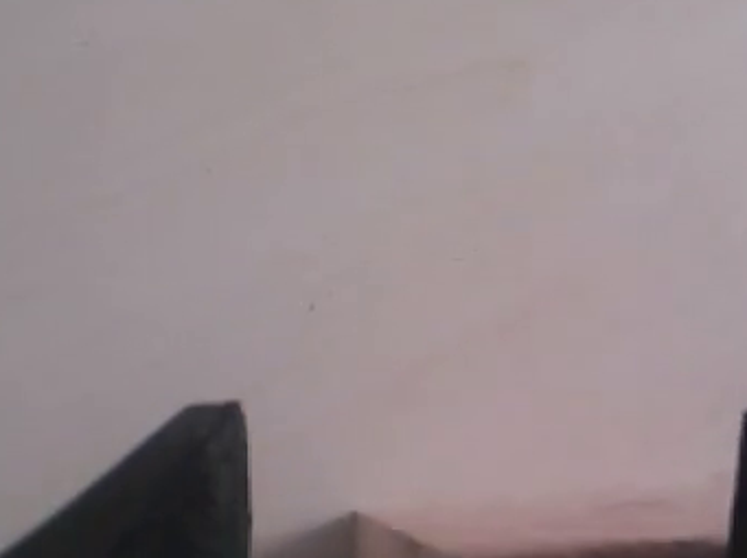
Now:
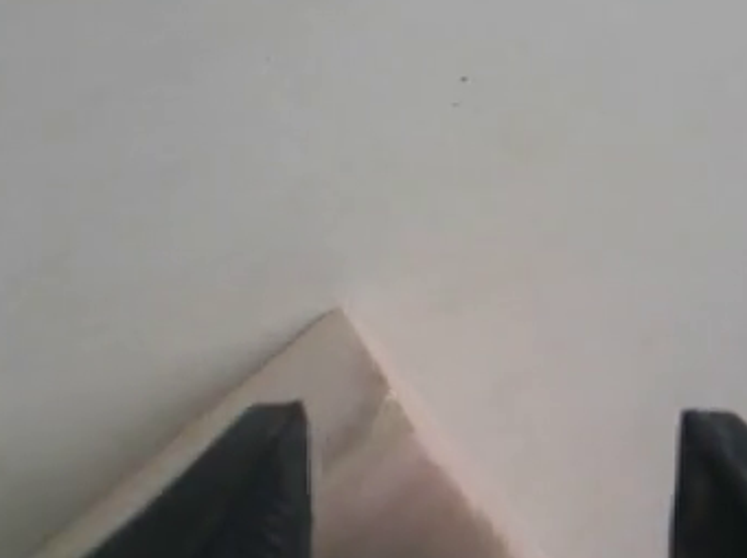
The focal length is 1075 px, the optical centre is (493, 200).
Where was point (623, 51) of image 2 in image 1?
out of view
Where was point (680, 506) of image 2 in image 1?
on the gripper
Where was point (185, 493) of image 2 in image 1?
on the gripper
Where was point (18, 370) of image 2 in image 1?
out of view
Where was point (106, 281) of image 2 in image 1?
out of view
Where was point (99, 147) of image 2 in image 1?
out of view
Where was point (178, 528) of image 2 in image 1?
on the gripper
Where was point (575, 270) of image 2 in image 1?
out of view
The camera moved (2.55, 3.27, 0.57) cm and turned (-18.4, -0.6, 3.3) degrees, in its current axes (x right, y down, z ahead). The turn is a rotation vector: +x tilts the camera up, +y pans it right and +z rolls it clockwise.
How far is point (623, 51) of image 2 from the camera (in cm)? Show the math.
Same point in image 1: out of view, so can't triangulate
Estimated depth ≈ 21.4 cm
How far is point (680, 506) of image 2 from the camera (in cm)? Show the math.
Same point in image 1: it moves with the camera, so can't triangulate
Estimated depth ≈ 11.7 cm
